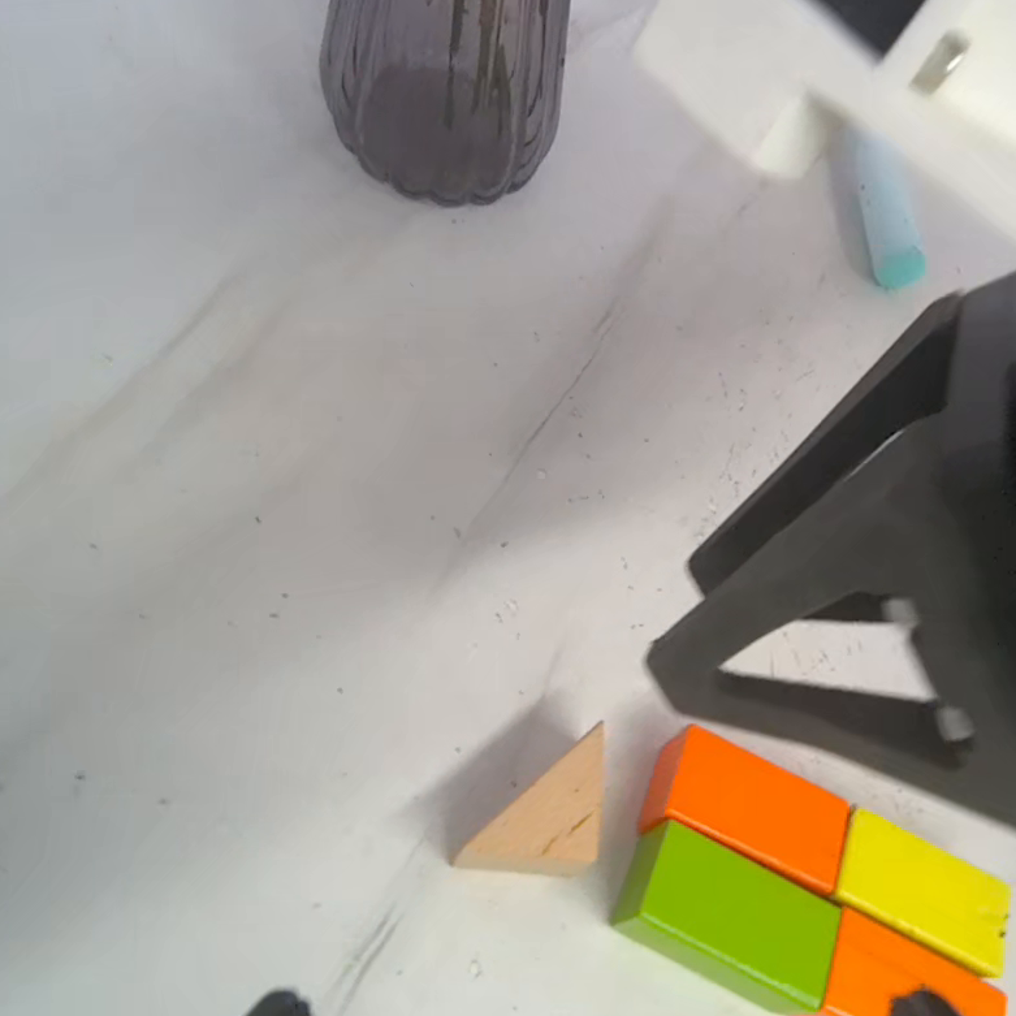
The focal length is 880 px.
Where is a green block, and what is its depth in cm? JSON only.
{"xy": [725, 917], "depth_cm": 26.1}
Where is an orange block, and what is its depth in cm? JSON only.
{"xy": [725, 792], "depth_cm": 27.8}
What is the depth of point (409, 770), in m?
0.28
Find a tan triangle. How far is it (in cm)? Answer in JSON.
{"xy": [543, 835], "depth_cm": 25.7}
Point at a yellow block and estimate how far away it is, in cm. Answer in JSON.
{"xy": [933, 895], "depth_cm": 28.4}
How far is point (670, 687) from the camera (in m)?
0.18
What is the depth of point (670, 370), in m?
0.39
